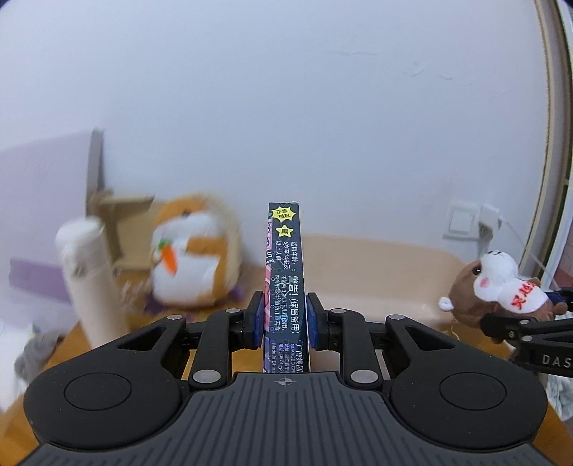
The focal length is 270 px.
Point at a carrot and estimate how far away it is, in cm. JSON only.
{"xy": [169, 260], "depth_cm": 35.2}
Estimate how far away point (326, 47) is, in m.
0.40
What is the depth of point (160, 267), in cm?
35.7
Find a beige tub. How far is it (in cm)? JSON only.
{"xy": [376, 283], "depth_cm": 43.6}
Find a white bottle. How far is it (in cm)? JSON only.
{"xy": [89, 272], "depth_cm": 22.6}
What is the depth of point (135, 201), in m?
0.44
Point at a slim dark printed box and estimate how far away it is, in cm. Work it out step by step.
Position in the image: (285, 265)
Edge pixels: (264, 287), (304, 287)
Size in pixels = 304 - 264 = 40 px
Actual size ≈ 2.0 cm
Distance from the camera = focal length · actual size / size in pixels = 270 · 2.0 / 40 = 13.5 cm
